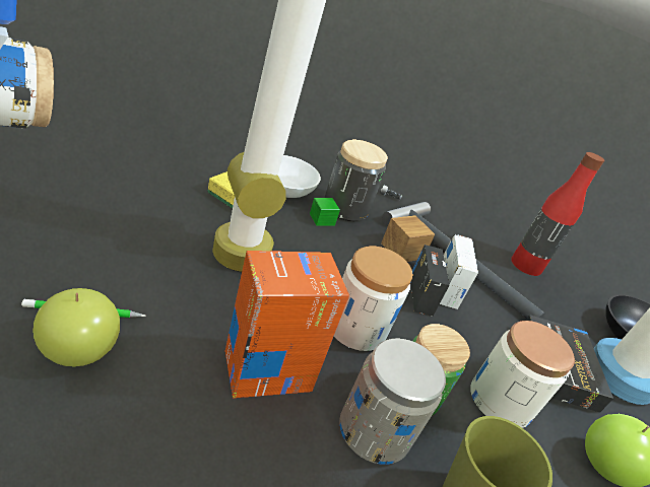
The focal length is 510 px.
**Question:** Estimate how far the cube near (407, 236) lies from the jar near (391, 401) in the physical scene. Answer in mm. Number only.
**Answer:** 377

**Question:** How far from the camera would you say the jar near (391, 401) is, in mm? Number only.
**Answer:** 484

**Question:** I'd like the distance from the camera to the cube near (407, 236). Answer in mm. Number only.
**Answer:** 818

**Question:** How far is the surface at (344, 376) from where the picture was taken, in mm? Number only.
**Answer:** 621

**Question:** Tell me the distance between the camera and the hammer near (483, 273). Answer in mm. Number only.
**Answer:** 848

